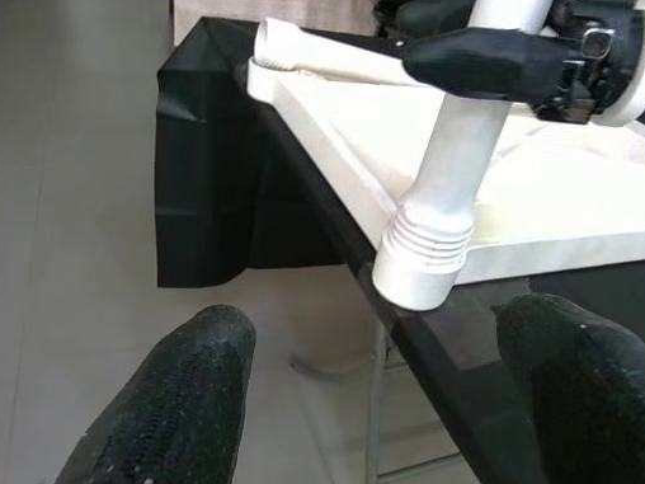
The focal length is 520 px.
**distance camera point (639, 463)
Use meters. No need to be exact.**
0.06 meters or so.

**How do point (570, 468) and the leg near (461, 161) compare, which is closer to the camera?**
Point (570, 468) is nearer the lens.

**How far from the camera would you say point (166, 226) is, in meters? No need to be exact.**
Depth: 1.06 meters.

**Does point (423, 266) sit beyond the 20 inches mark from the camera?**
no

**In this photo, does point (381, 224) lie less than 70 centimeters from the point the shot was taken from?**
yes

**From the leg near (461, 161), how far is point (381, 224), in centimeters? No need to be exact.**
Roughly 9 centimeters in a straight line.

